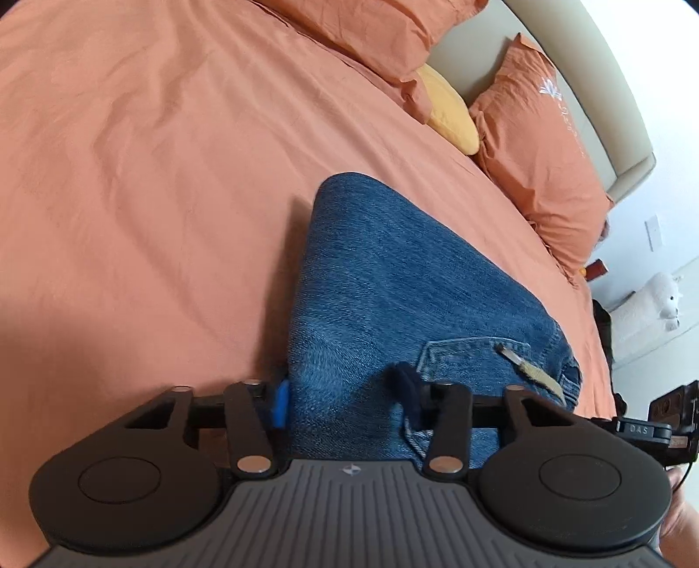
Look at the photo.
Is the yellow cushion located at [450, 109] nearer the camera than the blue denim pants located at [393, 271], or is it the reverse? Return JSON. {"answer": "blue denim pants"}
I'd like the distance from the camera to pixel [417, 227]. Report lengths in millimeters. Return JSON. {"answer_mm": 184}
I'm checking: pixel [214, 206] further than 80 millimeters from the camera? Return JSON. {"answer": true}
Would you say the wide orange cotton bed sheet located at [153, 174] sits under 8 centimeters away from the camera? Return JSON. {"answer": false}
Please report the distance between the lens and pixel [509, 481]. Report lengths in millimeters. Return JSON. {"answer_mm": 50}
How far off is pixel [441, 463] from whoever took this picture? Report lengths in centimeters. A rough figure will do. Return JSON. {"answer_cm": 6}
